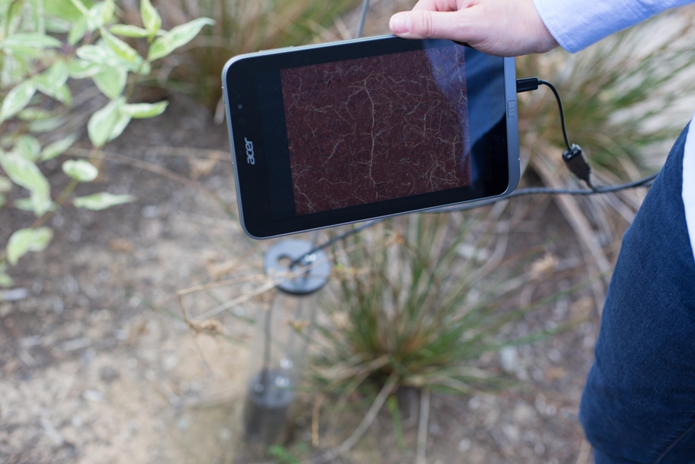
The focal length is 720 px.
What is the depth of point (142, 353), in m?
0.896
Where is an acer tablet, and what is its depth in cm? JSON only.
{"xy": [368, 131], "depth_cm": 55.8}
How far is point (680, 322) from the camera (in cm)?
47.8
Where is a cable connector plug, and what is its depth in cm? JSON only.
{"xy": [578, 164], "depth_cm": 61.6}
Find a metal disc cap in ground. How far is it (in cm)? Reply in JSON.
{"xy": [308, 263], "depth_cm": 67.7}
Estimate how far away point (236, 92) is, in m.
0.536
